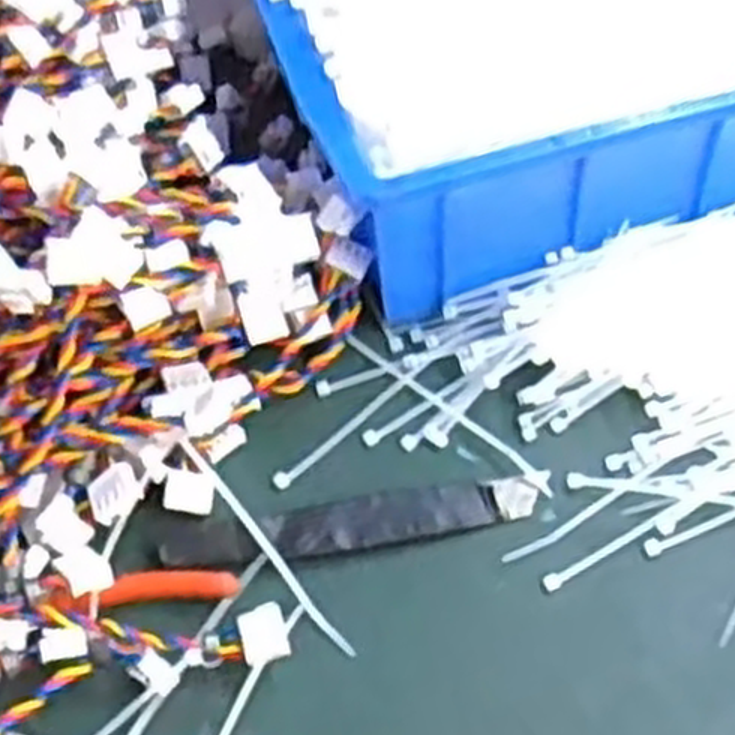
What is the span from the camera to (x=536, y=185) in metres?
0.443

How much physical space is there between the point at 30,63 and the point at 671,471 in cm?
31.3

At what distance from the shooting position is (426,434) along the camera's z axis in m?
0.447

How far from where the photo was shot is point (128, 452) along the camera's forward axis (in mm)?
416

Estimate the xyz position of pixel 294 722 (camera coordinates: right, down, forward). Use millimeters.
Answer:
(-24, 118, 382)

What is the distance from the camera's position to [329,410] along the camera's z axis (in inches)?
18.08

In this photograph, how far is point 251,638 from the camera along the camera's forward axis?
385 mm

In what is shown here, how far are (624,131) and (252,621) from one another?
0.731 ft

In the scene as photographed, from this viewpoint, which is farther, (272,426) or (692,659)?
(272,426)

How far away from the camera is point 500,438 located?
0.444 metres

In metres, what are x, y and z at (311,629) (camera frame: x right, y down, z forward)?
(-0.019, 0.090, 0.399)

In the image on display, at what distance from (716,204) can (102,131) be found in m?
0.250

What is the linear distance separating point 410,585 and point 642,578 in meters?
0.082

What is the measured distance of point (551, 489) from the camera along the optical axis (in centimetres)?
42.9

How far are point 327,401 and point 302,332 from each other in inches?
1.14

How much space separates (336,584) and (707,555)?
13.2 cm

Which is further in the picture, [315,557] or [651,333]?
[651,333]

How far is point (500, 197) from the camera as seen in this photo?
0.443 m

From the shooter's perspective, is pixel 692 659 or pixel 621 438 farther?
pixel 621 438

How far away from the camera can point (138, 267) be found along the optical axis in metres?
0.406

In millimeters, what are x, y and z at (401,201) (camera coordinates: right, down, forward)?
(13, -59, 422)
